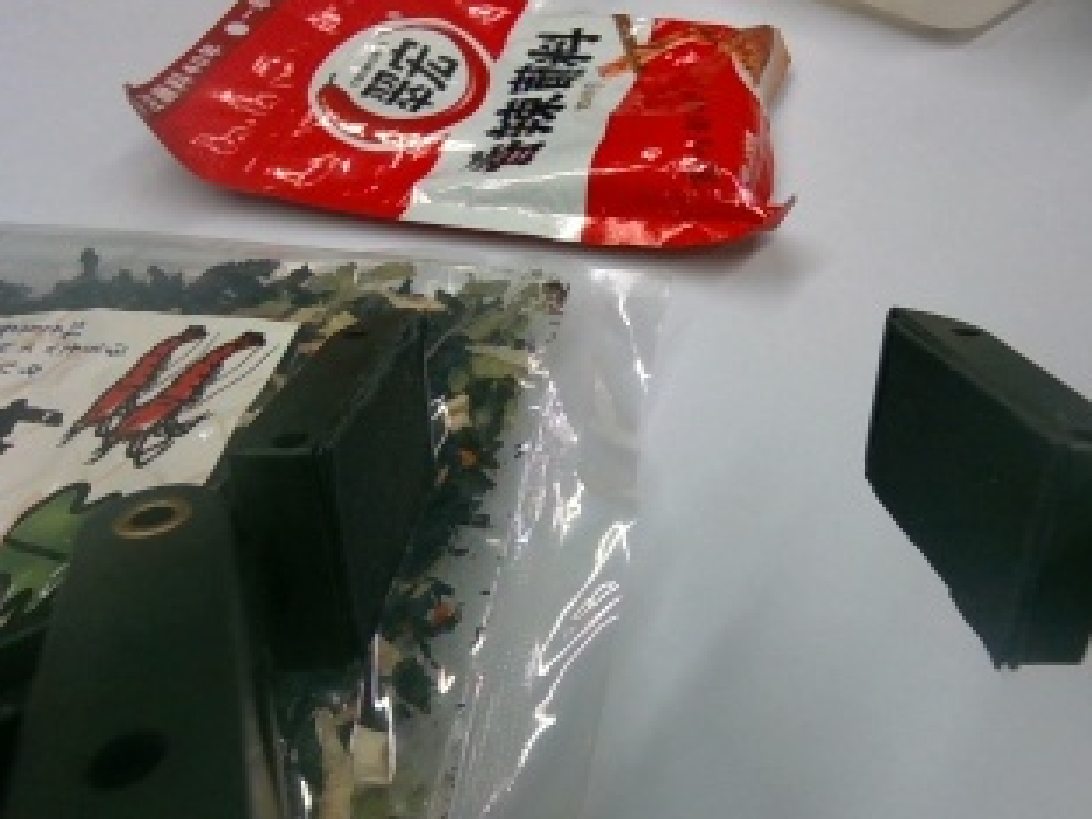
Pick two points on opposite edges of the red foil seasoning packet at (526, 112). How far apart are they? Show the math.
Real size ~ 20.9 cm
Endpoints: (168, 69), (769, 142)
Size in pixels = sqrt((769 - 168)**2 + (142 - 69)**2) = 605 px
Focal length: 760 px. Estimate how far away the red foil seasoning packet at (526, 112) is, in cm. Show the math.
Distance = focal length * real size / size in pixels = 760 * 20.9 / 605 = 26.3 cm
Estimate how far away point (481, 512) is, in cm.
15.9
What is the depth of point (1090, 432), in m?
0.075
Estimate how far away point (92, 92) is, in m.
0.295
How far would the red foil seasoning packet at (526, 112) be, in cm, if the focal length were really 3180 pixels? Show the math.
Distance = focal length * real size / size in pixels = 3180 * 20.9 / 605 = 109.9 cm
